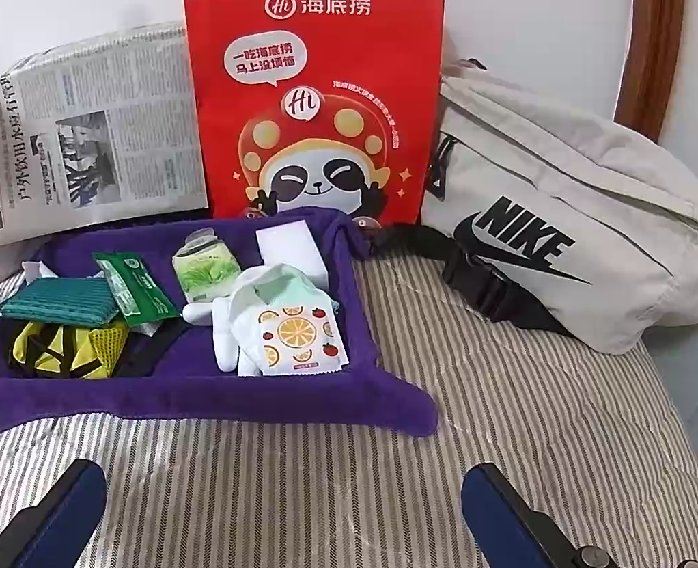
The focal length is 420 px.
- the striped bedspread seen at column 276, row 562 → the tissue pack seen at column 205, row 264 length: 25.9 centimetres.
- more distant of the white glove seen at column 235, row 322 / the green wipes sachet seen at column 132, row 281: The green wipes sachet.
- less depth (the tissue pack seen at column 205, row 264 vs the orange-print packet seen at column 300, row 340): The orange-print packet.
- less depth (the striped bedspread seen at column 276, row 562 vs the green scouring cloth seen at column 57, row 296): The striped bedspread.
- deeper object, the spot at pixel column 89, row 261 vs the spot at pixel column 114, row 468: The spot at pixel column 89, row 261.
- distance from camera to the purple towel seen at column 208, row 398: 27.3 centimetres.
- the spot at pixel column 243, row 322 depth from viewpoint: 30.6 centimetres.
